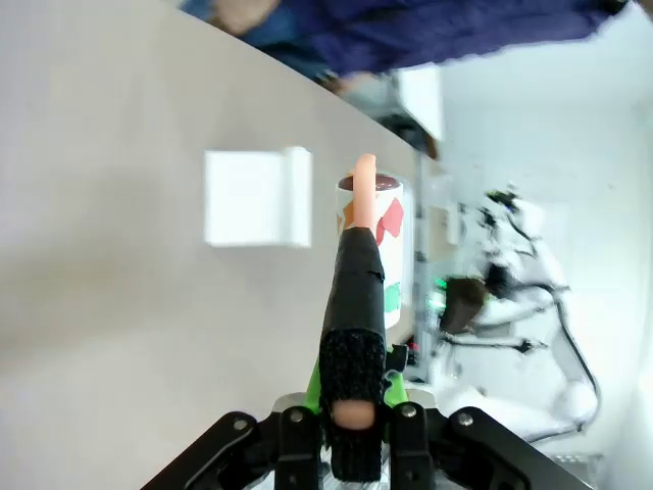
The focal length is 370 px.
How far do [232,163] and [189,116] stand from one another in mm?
72

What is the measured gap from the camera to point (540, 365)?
10.968 ft

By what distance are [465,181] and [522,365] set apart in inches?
84.28

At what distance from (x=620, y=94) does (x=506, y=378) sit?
325.1 cm

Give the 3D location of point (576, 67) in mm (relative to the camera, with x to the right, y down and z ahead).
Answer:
(2281, -1665, 2541)

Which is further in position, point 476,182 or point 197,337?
point 476,182

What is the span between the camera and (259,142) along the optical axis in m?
0.470

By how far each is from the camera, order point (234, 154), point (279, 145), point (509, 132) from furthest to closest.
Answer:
point (509, 132) > point (279, 145) > point (234, 154)

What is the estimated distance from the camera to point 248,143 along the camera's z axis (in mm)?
452

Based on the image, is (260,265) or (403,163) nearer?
(260,265)

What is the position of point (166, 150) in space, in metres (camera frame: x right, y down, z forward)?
(-0.160, -0.100, 0.338)

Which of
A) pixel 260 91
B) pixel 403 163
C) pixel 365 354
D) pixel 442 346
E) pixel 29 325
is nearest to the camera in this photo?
pixel 365 354

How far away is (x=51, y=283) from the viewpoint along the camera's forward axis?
0.237 metres

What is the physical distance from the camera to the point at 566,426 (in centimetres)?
76.1

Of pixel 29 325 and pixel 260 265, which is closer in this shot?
pixel 29 325

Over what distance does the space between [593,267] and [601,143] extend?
1337 millimetres

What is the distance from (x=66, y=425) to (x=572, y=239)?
4209mm

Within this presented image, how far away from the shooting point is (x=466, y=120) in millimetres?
3856

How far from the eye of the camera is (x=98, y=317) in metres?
0.276

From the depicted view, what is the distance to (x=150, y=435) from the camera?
31.6 centimetres

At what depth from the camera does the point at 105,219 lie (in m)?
0.283

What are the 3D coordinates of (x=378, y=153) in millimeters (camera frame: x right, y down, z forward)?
(122, -232, 863)

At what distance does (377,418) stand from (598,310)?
426.9 cm
